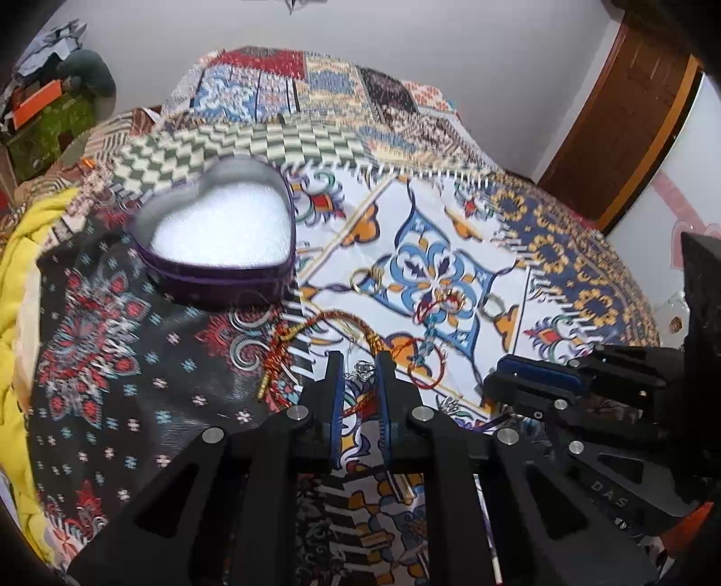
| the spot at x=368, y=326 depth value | 15.7 cm |
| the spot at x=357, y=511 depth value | 9.3 cm |
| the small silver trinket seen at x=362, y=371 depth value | 14.0 cm |
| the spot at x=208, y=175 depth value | 15.1 cm |
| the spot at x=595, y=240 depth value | 24.4 cm |
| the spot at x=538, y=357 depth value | 15.8 cm |
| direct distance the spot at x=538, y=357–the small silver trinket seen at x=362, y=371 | 12.2 cm |
